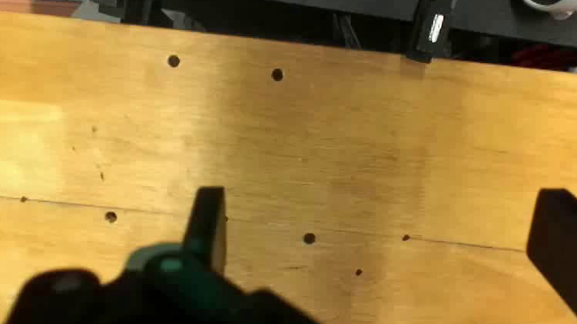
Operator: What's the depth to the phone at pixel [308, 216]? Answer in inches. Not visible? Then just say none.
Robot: none
Operator: What distance is the light-brown wooden table at pixel [323, 134] from the camera at? Answer in inches. Not visible? Then just say none.
Robot: 18.6
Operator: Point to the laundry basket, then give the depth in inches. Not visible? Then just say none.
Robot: none
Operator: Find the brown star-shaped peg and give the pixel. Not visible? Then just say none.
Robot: none
